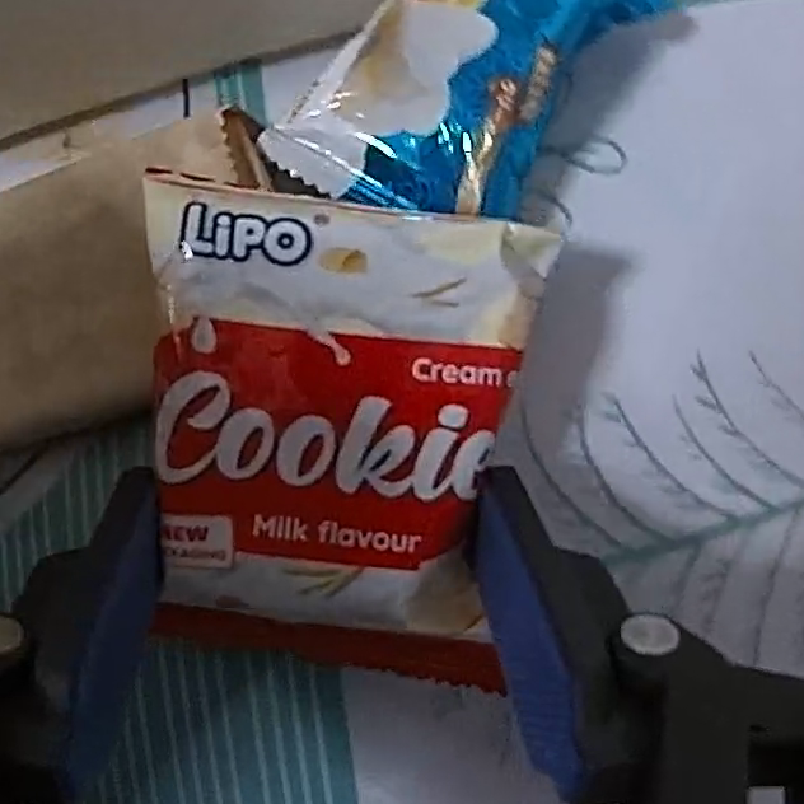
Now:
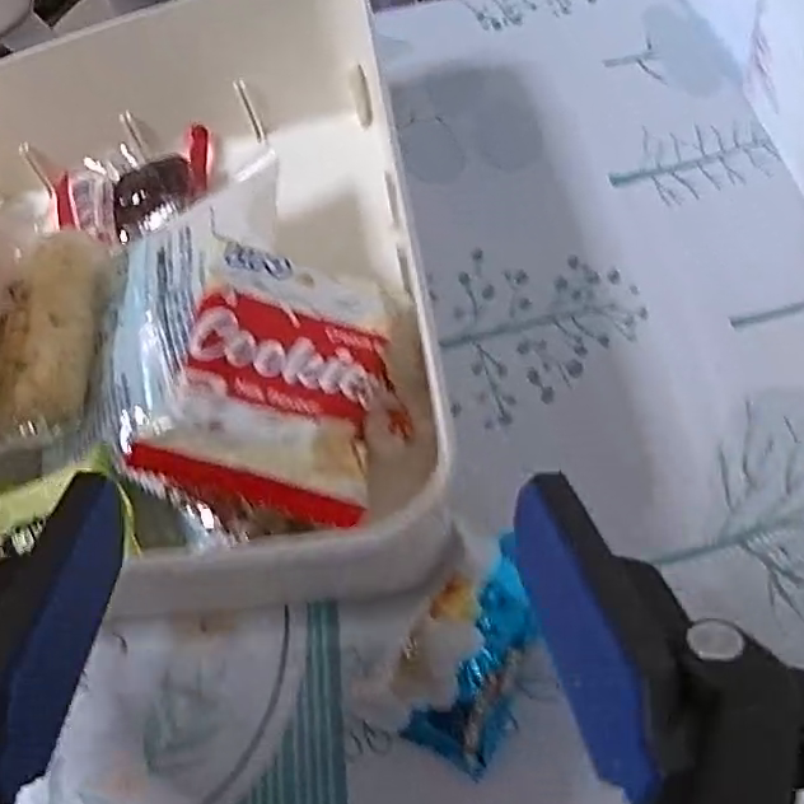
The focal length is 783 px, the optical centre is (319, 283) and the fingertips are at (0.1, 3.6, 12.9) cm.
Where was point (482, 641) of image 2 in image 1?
[494, 32]
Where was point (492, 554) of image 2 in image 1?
out of view
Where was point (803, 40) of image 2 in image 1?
out of view
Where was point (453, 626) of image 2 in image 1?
[446, 11]
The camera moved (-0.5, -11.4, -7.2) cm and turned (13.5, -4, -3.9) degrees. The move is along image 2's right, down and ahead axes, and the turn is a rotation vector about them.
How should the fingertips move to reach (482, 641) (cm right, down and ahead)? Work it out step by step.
Match in image 1: (494, 32)
Lens distortion: too large to triangulate
Depth by eye ≈ 21.0 cm
Right of the camera ≈ 4.8 cm
Down from the camera ≈ 10.5 cm
From the fingertips = (right, down, depth) − fingertips = (4.8, 10.5, 21.0) − (0.1, 3.6, 12.9) = (4.7, 6.9, 8.1) cm
Between the fingers? no
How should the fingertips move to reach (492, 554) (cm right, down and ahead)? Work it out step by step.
Match in image 1: out of view, so can't triangulate
Depth by eye ≈ 22.5 cm
Right of the camera ≈ 5.3 cm
Down from the camera ≈ 8.3 cm
From the fingertips = (right, down, depth) − fingertips = (5.3, 8.3, 22.5) − (0.1, 3.6, 12.9) = (5.2, 4.7, 9.6) cm
Between the fingers? no
